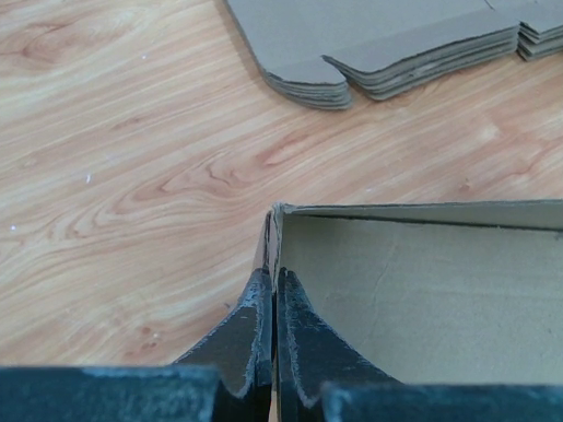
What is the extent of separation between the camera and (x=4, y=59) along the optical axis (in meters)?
0.41

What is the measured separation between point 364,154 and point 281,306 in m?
0.30

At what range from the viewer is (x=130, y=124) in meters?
0.39

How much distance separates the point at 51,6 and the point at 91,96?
0.362 feet

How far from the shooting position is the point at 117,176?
0.37 m

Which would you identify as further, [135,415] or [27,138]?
[27,138]

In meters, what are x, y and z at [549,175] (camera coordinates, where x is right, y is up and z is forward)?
(0.232, 0.031, 0.409)

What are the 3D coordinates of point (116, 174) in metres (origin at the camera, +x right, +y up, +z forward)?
(-0.129, 0.029, 0.371)

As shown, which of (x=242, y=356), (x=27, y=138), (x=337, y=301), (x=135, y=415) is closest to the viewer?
(x=135, y=415)

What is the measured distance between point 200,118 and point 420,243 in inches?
10.19

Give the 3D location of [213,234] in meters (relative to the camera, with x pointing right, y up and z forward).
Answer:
(-0.051, -0.018, 0.358)

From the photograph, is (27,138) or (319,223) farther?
(27,138)

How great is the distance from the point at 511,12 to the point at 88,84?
39.5 centimetres

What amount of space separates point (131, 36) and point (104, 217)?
0.581ft

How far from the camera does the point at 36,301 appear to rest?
0.33 m

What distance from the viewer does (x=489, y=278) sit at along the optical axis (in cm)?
19.1

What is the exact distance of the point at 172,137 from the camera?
1.277 ft

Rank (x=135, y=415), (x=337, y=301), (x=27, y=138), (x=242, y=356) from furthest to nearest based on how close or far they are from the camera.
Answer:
1. (x=27, y=138)
2. (x=337, y=301)
3. (x=242, y=356)
4. (x=135, y=415)

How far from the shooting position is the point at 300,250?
18.1 cm

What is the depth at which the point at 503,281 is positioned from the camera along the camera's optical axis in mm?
192

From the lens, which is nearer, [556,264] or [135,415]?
[135,415]

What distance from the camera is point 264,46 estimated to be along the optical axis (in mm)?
413

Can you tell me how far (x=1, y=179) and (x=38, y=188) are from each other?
0.03 m
